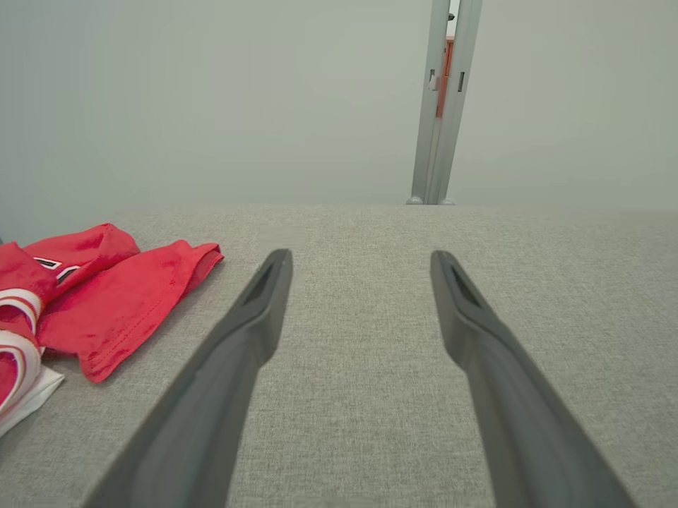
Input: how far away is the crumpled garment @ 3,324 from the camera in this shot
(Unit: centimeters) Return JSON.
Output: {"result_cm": 22.0}
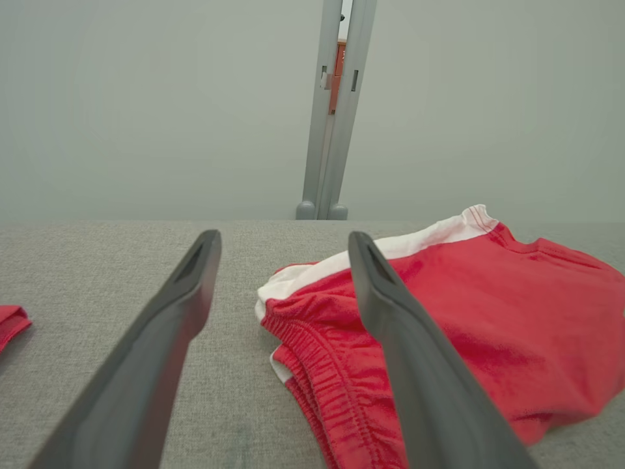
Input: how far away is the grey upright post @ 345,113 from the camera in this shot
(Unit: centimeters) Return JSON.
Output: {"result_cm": 58.6}
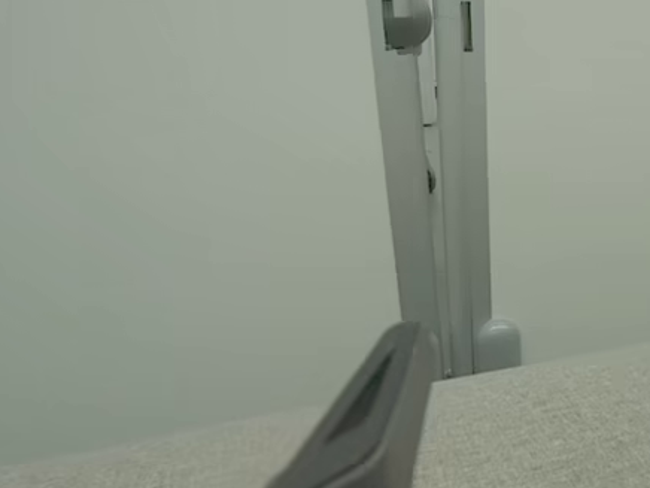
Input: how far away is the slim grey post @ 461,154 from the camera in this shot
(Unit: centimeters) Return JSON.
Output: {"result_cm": 57.1}
